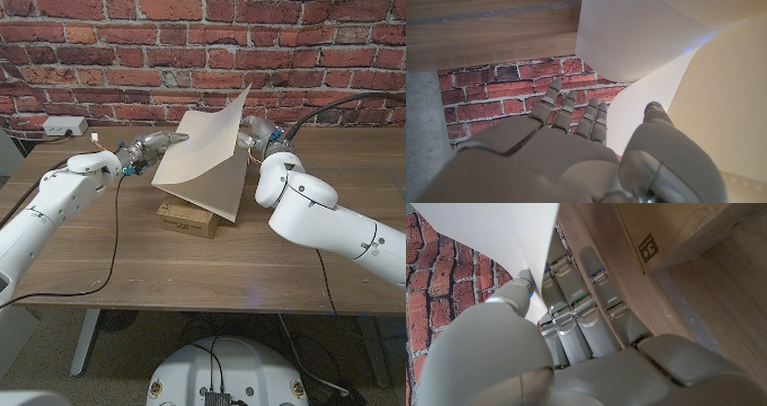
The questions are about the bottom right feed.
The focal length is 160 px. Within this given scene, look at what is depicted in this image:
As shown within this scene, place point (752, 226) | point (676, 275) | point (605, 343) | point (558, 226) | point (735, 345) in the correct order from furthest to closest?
1. point (558, 226)
2. point (676, 275)
3. point (735, 345)
4. point (752, 226)
5. point (605, 343)

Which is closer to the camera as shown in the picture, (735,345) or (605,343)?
(605,343)

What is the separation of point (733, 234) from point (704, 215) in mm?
74

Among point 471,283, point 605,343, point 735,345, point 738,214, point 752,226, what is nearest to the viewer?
point 605,343

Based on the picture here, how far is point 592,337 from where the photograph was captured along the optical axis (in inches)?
3.95

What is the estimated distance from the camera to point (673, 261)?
172 millimetres

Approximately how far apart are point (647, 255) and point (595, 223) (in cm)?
25.8

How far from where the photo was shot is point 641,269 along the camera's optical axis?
0.18 m

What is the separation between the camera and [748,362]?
17.8cm

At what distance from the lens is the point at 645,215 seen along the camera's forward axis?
156mm

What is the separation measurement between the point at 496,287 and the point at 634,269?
0.43 m

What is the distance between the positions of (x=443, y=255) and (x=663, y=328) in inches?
29.81

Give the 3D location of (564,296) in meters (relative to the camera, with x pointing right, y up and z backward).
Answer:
(-0.016, 0.005, -0.112)

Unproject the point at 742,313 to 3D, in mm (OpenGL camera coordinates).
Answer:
(140, -9, -174)

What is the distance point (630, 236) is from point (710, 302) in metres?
0.11

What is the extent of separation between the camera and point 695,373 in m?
0.06

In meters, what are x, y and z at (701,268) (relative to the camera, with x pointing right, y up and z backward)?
(0.119, 0.034, -0.197)

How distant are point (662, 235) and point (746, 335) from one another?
0.391 feet

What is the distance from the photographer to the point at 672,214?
13.4cm

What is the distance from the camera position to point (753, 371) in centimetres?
17.6

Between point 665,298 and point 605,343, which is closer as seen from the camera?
point 605,343

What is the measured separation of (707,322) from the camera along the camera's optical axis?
205 mm

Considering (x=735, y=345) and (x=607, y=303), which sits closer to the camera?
(x=607, y=303)
